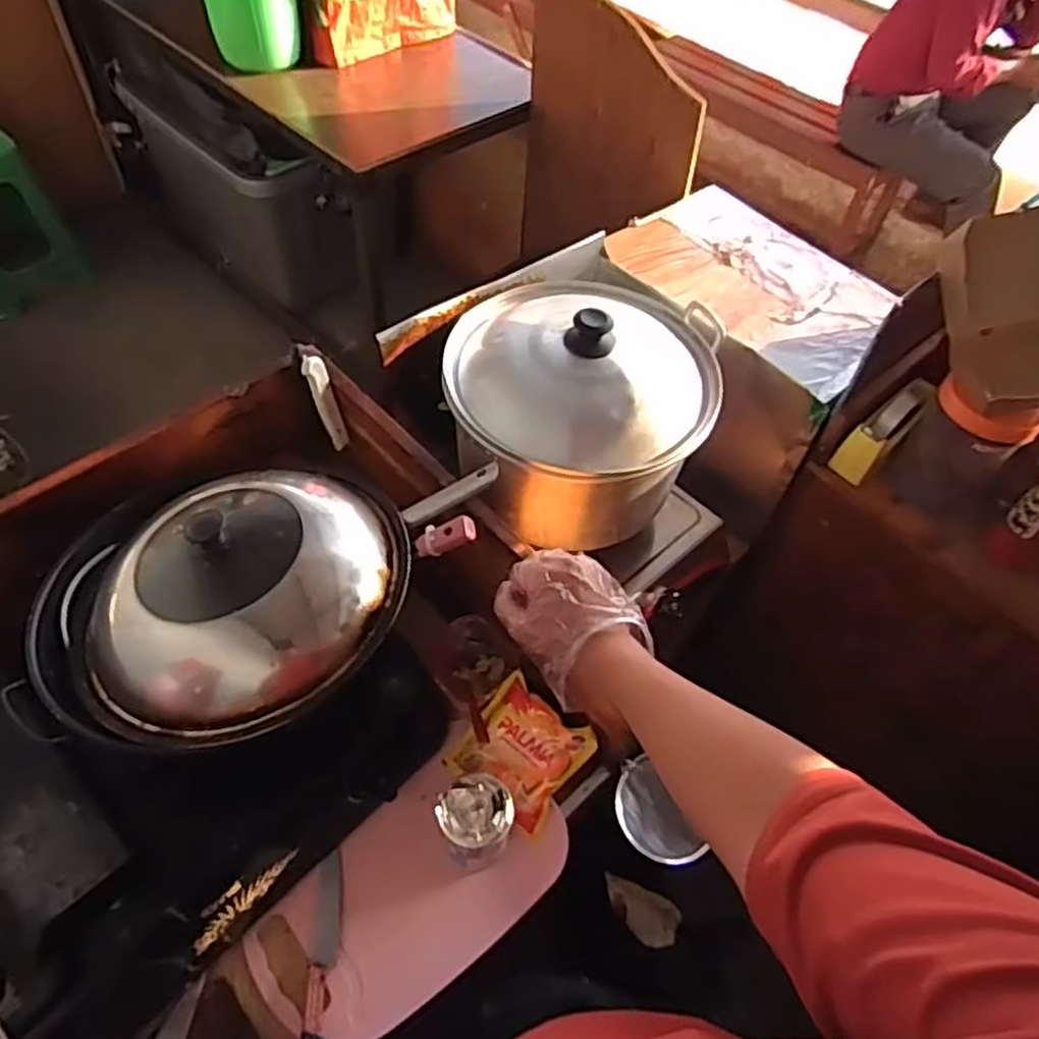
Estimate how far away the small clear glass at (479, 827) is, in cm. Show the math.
Opposite edges: (472, 774), (472, 870)
True size: about 10.1 cm
Size in the image = 870 - 774 = 96 px
Focal length: about 740 px
Depth = focal length * true size / size in the image = 740 * 10.1 / 96 = 77.9 cm
